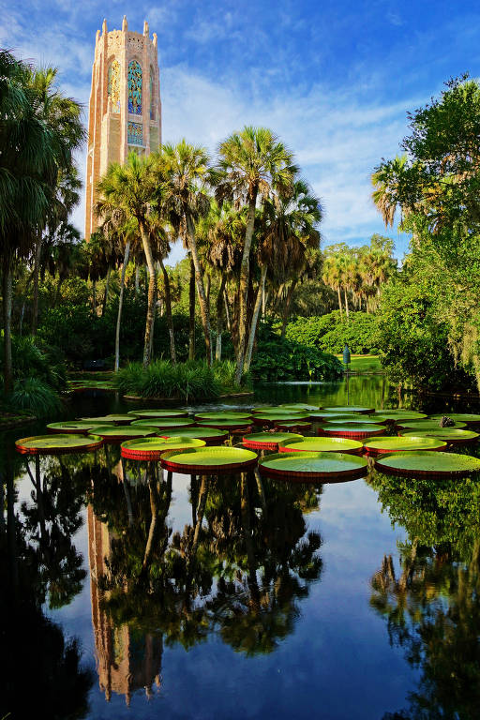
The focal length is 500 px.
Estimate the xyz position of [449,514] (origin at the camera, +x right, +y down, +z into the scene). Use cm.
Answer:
(235, 173, 556)

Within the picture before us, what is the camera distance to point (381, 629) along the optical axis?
322 centimetres

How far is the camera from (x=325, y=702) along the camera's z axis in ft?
8.41

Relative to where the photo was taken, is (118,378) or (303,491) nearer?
(303,491)

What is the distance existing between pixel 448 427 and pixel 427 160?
7.81 m

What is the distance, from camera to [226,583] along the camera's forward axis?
12.7ft

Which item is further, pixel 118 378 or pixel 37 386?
pixel 118 378

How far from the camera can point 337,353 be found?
48094 mm

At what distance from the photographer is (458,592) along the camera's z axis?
12.0ft

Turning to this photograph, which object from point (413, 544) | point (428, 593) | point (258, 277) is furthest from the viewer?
point (258, 277)

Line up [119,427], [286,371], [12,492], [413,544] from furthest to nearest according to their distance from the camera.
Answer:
[286,371] → [119,427] → [12,492] → [413,544]

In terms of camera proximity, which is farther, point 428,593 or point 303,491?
point 303,491

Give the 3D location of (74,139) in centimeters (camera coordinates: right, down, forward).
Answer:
(-722, -963, 2162)

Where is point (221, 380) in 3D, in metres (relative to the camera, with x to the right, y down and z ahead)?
(-0.82, 0.91, 22.30)

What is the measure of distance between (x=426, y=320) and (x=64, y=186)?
2086 centimetres

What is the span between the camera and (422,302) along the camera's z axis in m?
20.2

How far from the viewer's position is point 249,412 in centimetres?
1436

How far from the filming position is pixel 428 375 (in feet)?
70.4

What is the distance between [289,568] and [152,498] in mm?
2588

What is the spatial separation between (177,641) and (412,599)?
170 cm

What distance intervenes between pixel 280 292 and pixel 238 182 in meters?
20.7

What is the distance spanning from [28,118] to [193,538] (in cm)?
1192

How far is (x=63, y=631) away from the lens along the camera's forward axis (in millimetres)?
3238
